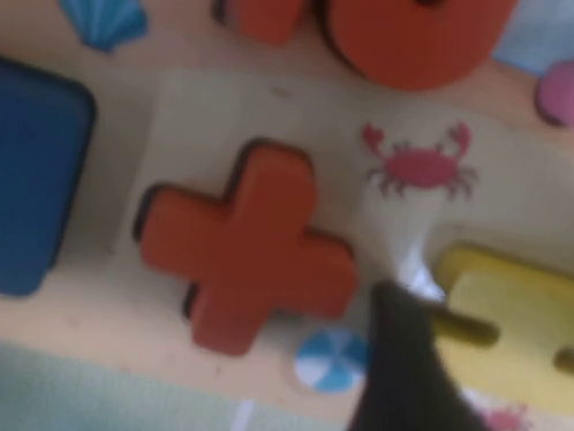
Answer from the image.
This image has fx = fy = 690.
Please tell me the depth of the orange plus seen at (244, 248) as seen from the camera. In m, please. 0.112m
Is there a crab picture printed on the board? Yes, a crab picture is printed on the board.
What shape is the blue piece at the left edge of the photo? A rectangle with rounded corners
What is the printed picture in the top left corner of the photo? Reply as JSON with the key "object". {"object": "blue seashell"}
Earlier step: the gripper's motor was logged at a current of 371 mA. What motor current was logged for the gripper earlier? 371 mA
